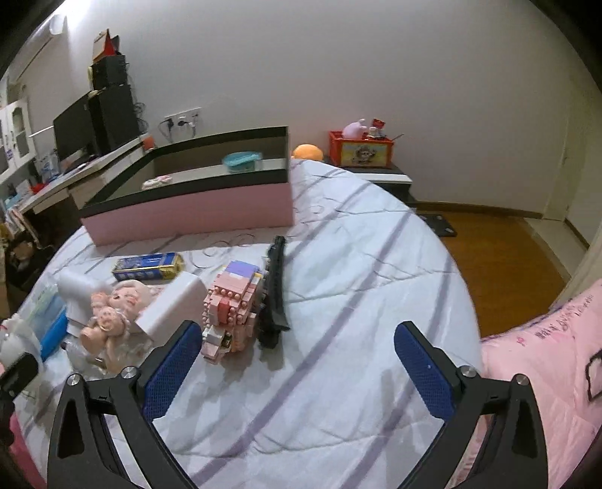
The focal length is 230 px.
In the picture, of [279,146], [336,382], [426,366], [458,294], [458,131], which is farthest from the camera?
[458,131]

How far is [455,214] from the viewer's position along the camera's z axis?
154.3 centimetres

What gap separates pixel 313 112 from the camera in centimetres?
113.4

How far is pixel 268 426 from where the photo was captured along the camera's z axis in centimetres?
9.9

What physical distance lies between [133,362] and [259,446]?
103mm

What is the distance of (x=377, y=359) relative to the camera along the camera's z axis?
0.124 meters

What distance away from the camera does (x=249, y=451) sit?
0.087m

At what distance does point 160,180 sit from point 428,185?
1.685 m

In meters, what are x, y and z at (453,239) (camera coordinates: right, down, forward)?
(1.064, -0.128, 1.312)

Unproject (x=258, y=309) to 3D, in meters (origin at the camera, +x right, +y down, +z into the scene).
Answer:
(-0.023, 0.031, 0.135)

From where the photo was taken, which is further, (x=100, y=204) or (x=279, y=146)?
(x=279, y=146)

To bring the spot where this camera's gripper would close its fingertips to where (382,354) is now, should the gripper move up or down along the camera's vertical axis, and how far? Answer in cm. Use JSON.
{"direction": "down", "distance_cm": 2.2}

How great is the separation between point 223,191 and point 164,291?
0.372 feet

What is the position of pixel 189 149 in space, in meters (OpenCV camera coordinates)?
(-0.206, -0.207, 0.377)

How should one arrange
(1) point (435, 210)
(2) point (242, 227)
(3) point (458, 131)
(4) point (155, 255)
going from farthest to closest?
(1) point (435, 210), (3) point (458, 131), (2) point (242, 227), (4) point (155, 255)

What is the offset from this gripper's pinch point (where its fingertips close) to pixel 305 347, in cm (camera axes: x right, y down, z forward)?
(0.4, 1.8, 0.6)

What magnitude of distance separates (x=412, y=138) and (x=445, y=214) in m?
0.684

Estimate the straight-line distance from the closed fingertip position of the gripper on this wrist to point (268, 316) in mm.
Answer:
18

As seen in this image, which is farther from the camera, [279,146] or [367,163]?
[367,163]

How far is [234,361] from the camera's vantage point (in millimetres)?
129

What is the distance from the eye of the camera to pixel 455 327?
13.3 centimetres

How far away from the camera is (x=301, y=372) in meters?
0.122

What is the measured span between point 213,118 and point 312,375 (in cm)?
141.9

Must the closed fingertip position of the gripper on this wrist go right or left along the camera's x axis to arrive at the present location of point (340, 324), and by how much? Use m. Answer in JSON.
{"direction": "right", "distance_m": 0.027}

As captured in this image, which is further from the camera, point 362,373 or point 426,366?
point 362,373

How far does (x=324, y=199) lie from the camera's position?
0.872 ft

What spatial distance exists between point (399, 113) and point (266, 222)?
139.0 centimetres
